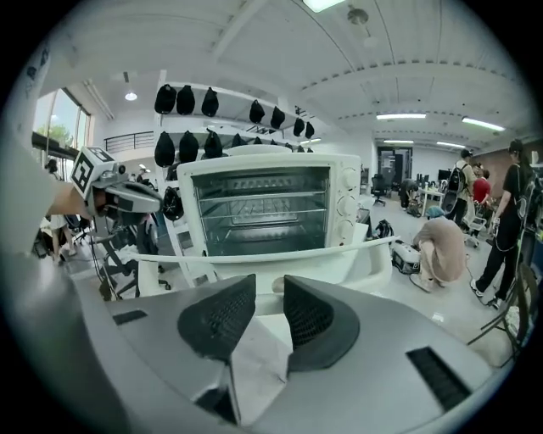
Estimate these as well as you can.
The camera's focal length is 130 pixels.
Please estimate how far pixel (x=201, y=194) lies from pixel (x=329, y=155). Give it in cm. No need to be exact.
31
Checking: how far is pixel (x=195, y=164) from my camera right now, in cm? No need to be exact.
24
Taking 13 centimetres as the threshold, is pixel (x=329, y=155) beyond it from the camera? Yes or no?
yes
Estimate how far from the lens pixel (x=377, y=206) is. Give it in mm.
3688
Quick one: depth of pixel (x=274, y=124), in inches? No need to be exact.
53
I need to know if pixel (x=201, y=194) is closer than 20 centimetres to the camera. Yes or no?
no
